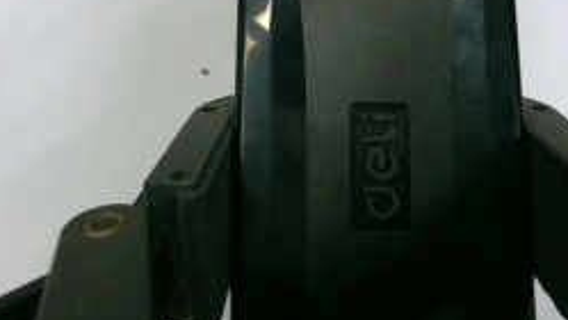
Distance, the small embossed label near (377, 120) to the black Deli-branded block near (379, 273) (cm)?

approximately 2.3cm

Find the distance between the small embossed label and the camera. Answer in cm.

approximately 7.8cm

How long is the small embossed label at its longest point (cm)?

approximately 1.9cm

